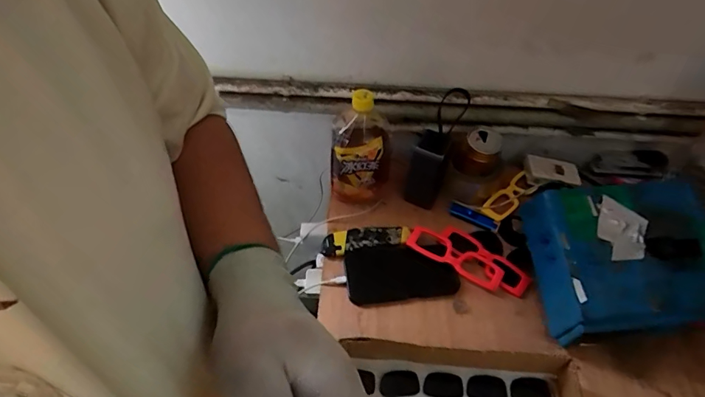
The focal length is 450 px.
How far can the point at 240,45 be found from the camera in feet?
2.191

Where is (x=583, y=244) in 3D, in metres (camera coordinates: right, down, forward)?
(0.306, 0.061, 0.591)

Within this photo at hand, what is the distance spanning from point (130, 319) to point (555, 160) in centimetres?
77.1

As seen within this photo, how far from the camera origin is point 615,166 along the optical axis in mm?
835

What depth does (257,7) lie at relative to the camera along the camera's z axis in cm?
61.8

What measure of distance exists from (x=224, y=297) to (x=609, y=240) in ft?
1.753

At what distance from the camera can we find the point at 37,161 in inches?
7.59

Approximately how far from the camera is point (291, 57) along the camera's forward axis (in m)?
0.676

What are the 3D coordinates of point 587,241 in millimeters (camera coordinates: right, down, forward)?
(314, 58, 596)

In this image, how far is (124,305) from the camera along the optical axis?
22.1 centimetres

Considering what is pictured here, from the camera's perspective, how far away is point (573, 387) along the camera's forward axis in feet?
1.775

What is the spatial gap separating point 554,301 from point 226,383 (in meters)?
0.502

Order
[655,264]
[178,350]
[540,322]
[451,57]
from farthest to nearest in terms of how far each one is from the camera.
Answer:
1. [451,57]
2. [540,322]
3. [655,264]
4. [178,350]

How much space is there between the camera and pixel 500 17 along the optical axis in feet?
2.170

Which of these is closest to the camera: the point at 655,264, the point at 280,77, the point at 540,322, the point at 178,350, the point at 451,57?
the point at 178,350

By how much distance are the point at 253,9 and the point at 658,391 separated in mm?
751

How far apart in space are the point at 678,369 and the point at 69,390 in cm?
71.7

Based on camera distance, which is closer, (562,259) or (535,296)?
(562,259)

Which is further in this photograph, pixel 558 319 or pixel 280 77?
pixel 280 77

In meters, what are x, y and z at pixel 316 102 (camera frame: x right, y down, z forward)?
(-0.059, -0.158, 0.737)

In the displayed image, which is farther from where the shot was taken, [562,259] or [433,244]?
[433,244]

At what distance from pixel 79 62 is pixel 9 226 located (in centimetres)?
8.6

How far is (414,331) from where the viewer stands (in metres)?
0.646
